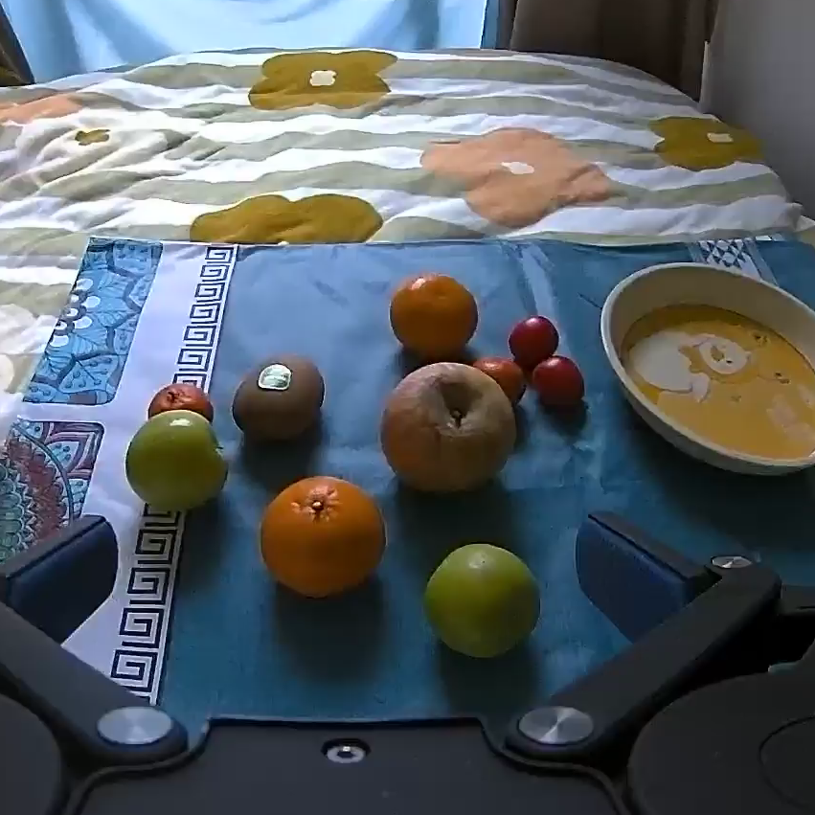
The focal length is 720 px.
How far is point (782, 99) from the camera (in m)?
1.179
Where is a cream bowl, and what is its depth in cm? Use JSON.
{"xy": [646, 292], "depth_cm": 49.2}
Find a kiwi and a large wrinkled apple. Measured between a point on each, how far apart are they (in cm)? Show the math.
Kiwi: at (278, 397), depth ~ 40.6 cm
Large wrinkled apple: at (447, 428), depth ~ 35.7 cm
Offset in the image plane ~ 9.1 cm
Depth offset = 40.6 - 35.7 = 4.9 cm
Total distance = sqrt(offset in the image plane**2 + depth offset**2) = sqrt(9.1**2 + 4.9**2) = 10.3 cm
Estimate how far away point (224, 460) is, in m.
0.384
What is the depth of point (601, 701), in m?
0.064
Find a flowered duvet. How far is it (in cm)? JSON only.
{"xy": [263, 144], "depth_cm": 112.5}
